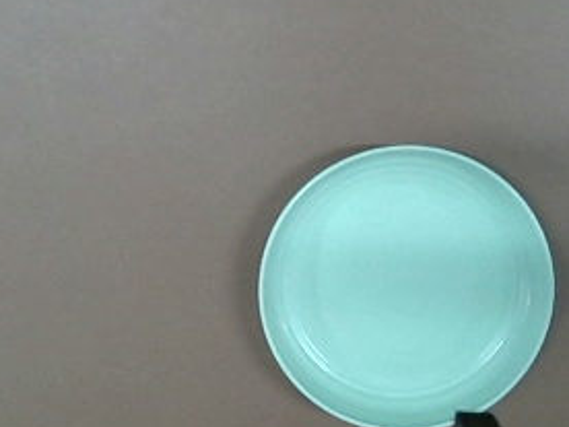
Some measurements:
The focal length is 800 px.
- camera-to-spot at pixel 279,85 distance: 55 centimeters
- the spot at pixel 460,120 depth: 55 centimeters
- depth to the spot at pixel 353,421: 56 centimeters
